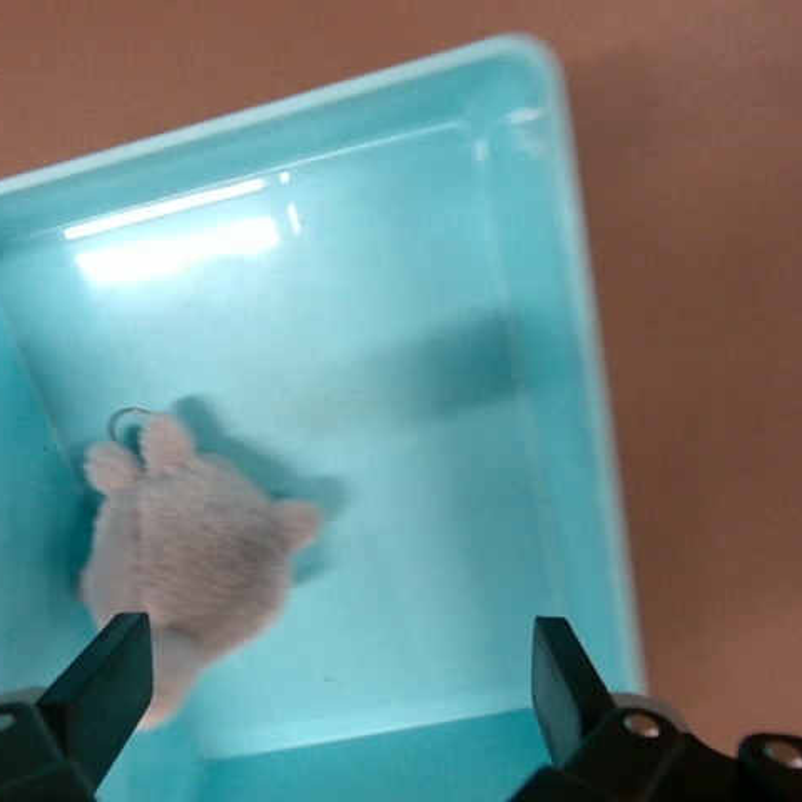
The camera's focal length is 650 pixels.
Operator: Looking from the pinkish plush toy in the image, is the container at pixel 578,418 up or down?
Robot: up
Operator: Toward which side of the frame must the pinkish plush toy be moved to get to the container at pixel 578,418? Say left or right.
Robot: right
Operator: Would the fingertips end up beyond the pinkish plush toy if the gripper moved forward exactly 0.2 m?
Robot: yes
